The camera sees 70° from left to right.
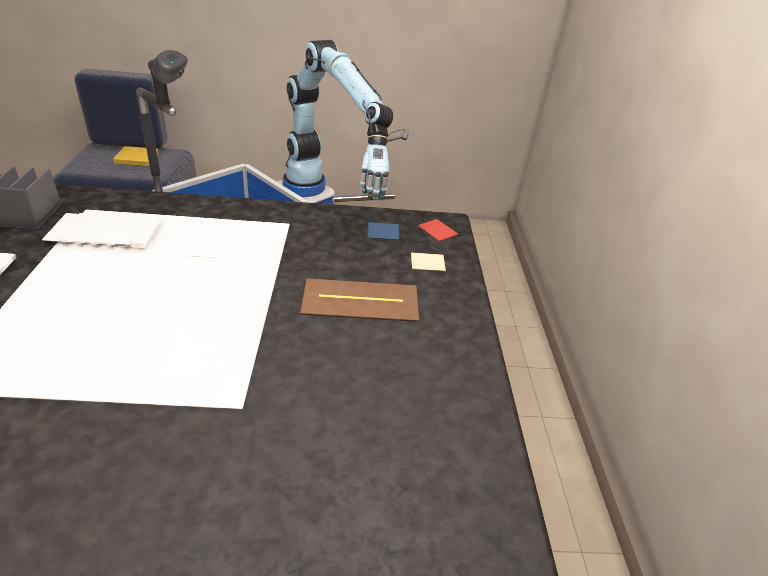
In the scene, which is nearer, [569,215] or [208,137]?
[569,215]

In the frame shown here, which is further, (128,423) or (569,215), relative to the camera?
(569,215)

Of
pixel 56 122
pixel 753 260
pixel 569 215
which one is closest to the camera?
pixel 753 260

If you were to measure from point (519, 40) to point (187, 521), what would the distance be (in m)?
2.915

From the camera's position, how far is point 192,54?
3091 millimetres

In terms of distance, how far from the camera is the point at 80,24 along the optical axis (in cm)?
299.3

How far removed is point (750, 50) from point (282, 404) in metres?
1.608

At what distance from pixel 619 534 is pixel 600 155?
155.8cm

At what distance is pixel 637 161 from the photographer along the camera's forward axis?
211.4 centimetres

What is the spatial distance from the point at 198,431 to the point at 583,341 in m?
1.801

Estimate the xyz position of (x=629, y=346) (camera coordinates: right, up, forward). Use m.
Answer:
(0.935, -0.223, 2.085)

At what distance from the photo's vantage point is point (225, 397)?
1.400 meters

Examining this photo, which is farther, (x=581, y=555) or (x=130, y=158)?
(x=130, y=158)

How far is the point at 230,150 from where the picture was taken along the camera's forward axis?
3441 millimetres

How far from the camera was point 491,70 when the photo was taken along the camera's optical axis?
315.1cm

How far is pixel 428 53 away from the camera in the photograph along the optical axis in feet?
10.148

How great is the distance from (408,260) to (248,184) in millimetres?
1075

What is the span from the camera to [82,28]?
3.005m

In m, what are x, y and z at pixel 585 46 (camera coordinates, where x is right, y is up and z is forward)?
(0.992, 1.189, 2.695)

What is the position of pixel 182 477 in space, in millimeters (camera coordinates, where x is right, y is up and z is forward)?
(-449, -422, 1221)

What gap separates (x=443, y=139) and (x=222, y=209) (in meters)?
1.723

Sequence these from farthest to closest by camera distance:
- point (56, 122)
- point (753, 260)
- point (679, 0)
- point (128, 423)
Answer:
point (56, 122) → point (679, 0) → point (753, 260) → point (128, 423)

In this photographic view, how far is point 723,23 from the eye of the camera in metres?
1.652
